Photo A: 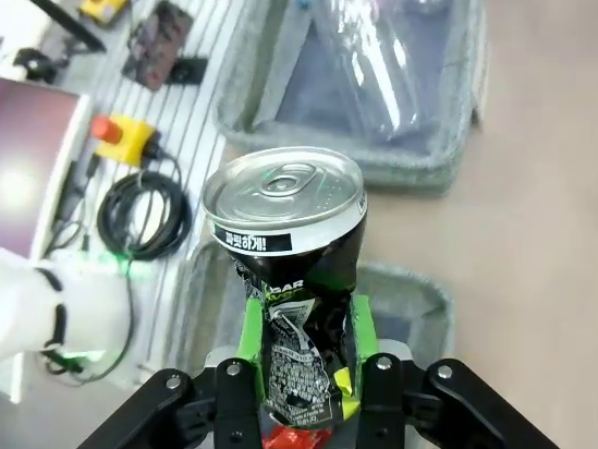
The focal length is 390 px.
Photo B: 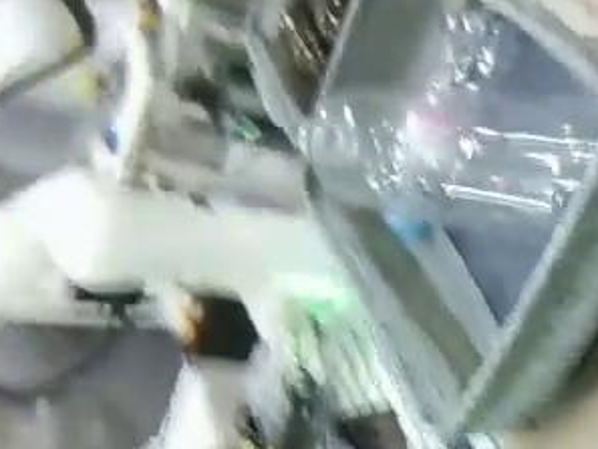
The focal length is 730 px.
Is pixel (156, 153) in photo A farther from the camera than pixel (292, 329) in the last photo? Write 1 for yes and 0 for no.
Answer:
0
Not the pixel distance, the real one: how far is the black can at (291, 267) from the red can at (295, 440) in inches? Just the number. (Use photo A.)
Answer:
10.9
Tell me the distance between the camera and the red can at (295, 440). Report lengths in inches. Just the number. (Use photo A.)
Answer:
12.9
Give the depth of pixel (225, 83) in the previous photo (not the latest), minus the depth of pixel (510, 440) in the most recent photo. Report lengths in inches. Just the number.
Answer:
-3.2
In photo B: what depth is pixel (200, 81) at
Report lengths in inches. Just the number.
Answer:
102.2
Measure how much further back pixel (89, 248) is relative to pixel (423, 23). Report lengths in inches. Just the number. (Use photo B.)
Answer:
9.6
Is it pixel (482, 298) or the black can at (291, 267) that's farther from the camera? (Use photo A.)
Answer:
pixel (482, 298)
